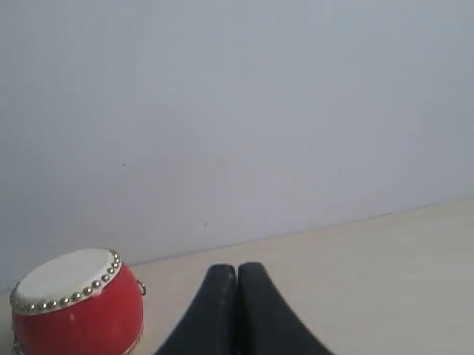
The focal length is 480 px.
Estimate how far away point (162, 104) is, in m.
0.652
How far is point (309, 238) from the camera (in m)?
0.686
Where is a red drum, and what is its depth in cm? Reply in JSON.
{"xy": [76, 307], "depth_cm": 47.9}
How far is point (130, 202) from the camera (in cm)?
70.8
